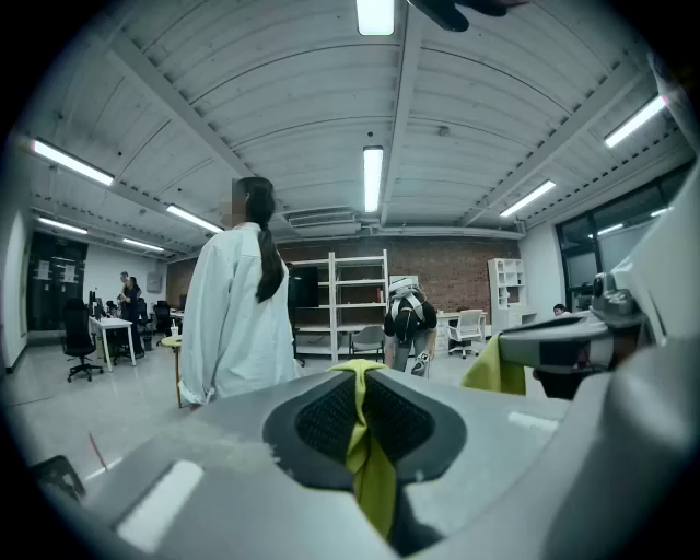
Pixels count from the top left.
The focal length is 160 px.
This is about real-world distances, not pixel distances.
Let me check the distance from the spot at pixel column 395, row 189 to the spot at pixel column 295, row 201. Approx. 1.635 metres.
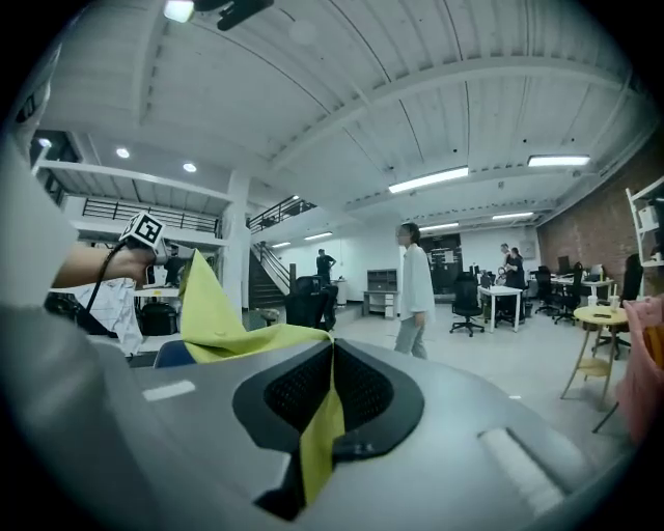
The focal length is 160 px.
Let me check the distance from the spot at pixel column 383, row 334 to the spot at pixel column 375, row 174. Approx. 2.806 metres.
